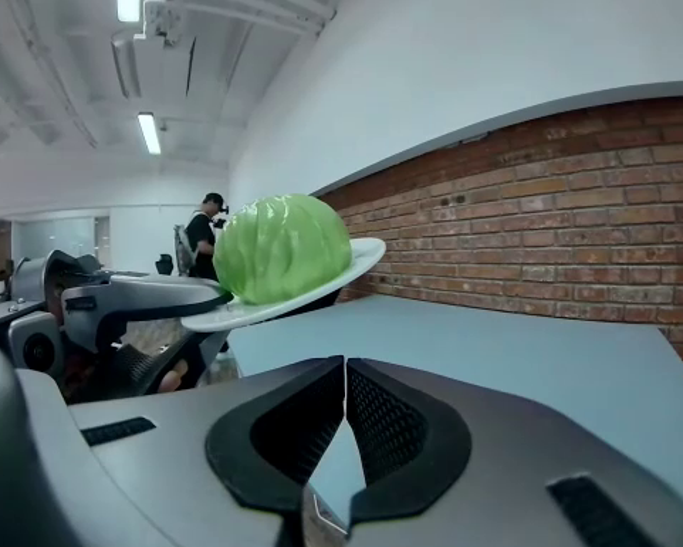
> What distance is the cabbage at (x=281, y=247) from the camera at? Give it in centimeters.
11.9
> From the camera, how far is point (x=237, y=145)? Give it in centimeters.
316.9
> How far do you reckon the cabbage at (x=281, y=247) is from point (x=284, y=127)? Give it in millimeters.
2038
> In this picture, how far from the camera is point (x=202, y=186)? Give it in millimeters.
3496
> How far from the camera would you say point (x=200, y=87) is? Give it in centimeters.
172.3
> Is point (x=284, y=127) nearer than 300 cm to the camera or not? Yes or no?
yes
